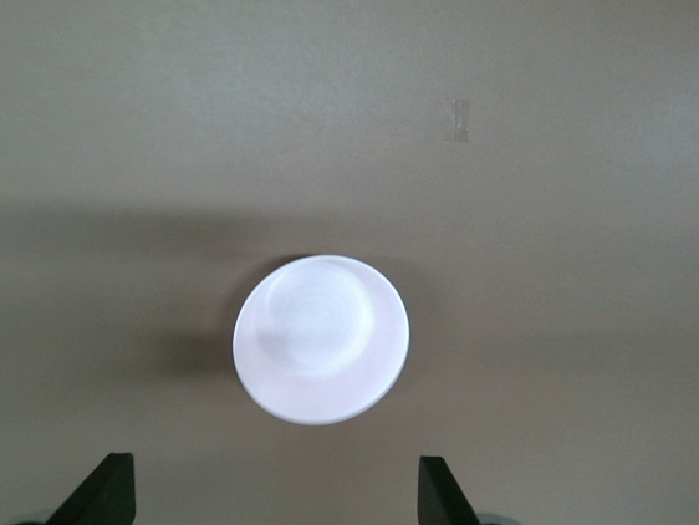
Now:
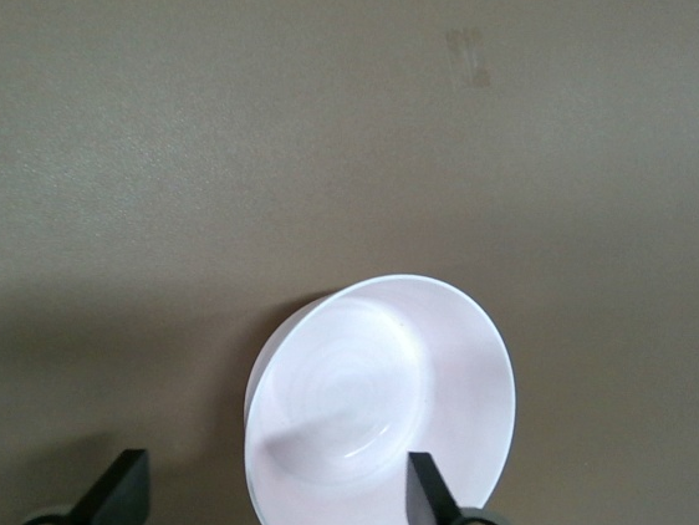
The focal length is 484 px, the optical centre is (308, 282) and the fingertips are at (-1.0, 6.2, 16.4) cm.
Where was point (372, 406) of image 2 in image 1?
[329, 331]
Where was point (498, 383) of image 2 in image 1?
[400, 341]
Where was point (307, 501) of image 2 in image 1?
[274, 375]
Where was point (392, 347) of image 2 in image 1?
[347, 298]
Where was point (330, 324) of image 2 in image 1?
[312, 274]
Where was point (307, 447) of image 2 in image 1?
[282, 343]
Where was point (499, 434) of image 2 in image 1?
[390, 371]
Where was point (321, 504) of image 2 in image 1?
[283, 379]
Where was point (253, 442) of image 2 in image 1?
[246, 329]
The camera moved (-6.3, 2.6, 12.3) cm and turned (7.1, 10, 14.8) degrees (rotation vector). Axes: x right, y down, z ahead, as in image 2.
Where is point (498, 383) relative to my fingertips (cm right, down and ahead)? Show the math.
Match in image 1: (400, 341)
Lens distortion: small
Without the rotation = (400, 341) rotated by (-7.1, -10, -14.8) degrees = (336, 386)
Disparity in x = 336 - 498 = -162 px
Pixels from centre = 336 - 308 = 28 px
Depth = (focal length * move right - pixels from centre * move ahead) / disparity = (484 * (-6.3) - 28 * 12.3) / (-162) = (-3049.2 - 344.4) / (-162) = -3393.6 / (-162) = 20.9 cm
Right of the camera = (x - centre x) * depth / focal length = (498 - 308) * 20.9 / 484 = 8.2 cm
Down from the camera = (y - centre y) * depth / focal length = (383 - 282) * 20.9 / 484 = 4.4 cm
From the fingertips = (right, down, depth) - fingertips = (8.2, 4.4, 20.9) - (-1.0, 6.2, 16.4) = (9.2, -1.8, 4.5) cm
Between the fingers? no
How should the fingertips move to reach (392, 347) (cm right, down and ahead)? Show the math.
Match in image 1: (347, 298)
Lens distortion: small
Without the rotation = (347, 298) rotated by (-7.1, -10, -14.8) degrees = (274, 358)
Disparity in x = 274 - 392 = -118 px
Pixels from centre = 274 - 308 = -34 px
Depth = (focal length * move right - pixels from centre * move ahead) / disparity = (484 * (-6.3) - (-34) * 12.3) / (-118) = (-3049.2 - (-418.2)) / (-118) = -2631 / (-118) = 22.3 cm
Right of the camera = (x - centre x) * depth / focal length = (392 - 308) * 22.3 / 484 = 3.9 cm
Down from the camera = (y - centre y) * depth / focal length = (347 - 282) * 22.3 / 484 = 3.0 cm
From the fingertips = (right, down, depth) - fingertips = (3.9, 3.0, 22.3) - (-1.0, 6.2, 16.4) = (4.9, -3.2, 5.9) cm
Between the fingers? no
